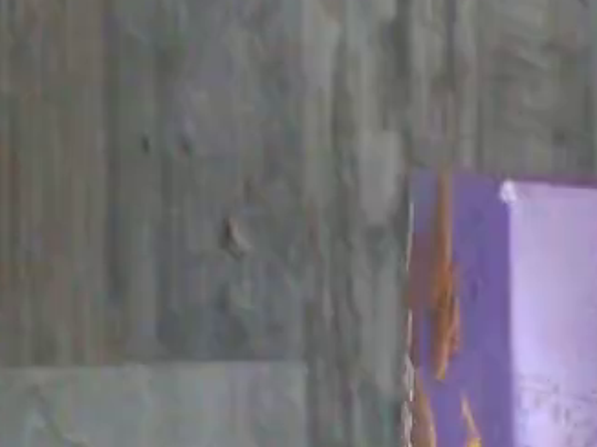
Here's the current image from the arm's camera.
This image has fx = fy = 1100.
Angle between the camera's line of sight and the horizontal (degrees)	88°
